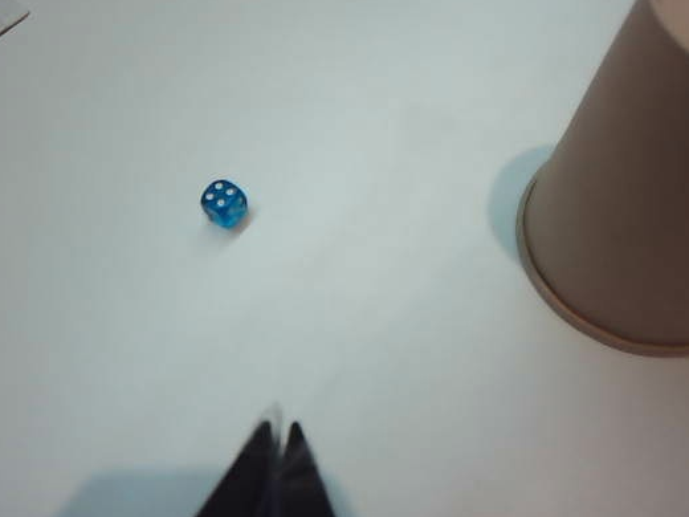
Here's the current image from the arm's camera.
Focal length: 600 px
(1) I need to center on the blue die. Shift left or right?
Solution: To reach the blue die, the hand has to go left.
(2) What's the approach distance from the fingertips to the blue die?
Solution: Along the gripper's pointing direction, the blue die lies ahead of the fingertips by 4.4 inches.
